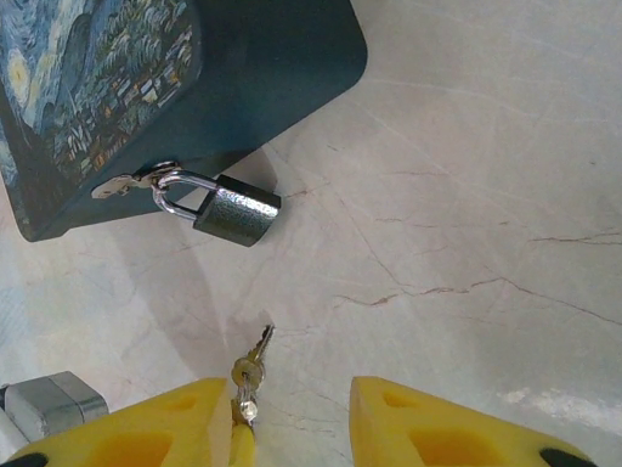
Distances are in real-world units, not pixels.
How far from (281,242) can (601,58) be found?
13.4 cm

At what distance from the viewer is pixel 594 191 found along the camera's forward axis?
0.131 metres

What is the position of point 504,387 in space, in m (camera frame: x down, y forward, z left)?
(0.050, 0.159, -0.062)

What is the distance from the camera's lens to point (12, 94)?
19.5cm

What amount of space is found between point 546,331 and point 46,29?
0.194m

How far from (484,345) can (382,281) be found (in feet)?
0.136

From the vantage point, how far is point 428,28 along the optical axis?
0.151m

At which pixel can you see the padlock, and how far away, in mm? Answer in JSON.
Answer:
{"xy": [236, 212], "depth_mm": 197}

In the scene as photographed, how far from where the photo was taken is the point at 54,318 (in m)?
0.434

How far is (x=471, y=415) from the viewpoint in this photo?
0.245 ft

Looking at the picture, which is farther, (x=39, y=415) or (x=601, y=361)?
(x=39, y=415)

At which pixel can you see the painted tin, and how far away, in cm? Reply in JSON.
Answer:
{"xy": [142, 50], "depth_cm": 12.6}

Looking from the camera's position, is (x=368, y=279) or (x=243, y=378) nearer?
(x=368, y=279)

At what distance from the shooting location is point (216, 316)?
0.846ft

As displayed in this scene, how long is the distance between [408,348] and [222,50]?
0.405 feet

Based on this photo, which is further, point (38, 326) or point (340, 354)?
point (38, 326)

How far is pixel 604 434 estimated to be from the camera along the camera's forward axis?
142mm

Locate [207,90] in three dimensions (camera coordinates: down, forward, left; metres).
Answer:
(-0.037, 0.122, 0.027)

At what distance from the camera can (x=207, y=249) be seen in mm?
251
